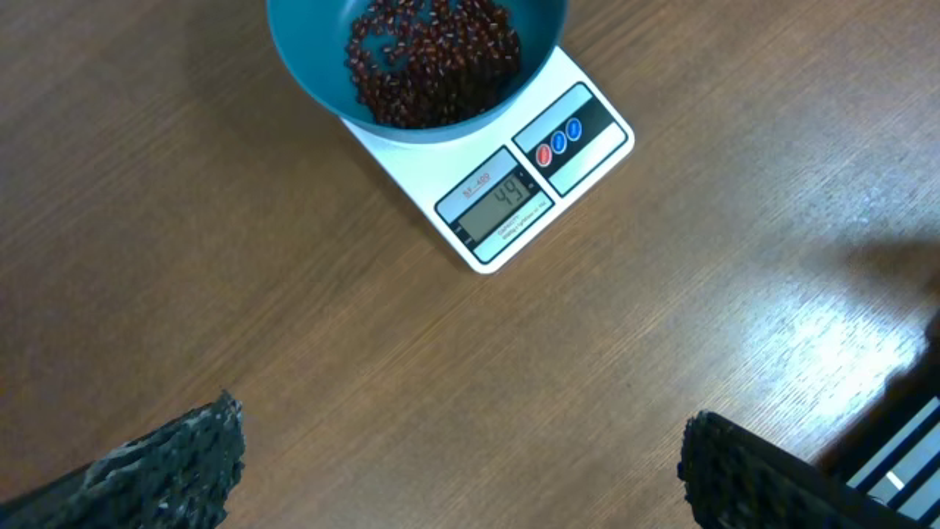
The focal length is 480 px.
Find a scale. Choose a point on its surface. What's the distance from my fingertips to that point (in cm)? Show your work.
Where the fingertips would meet: pixel (466, 433), depth ≈ 9.5 cm
Scale: pixel (494, 182), depth ≈ 33.5 cm
Forward = object depth − fingertip depth = 33.5 − 9.5 = 24.0 cm
Right of the fingertips ≈ 1.7 cm
Down from the fingertips ≈ -9.1 cm
Straight-line distance = √(forward² + right² + down²) = √(24.0² + 1.7² + (-9.1)²) = 25.7 cm
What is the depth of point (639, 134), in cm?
35.9
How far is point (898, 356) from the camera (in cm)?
33.9
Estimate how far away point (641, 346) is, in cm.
34.1
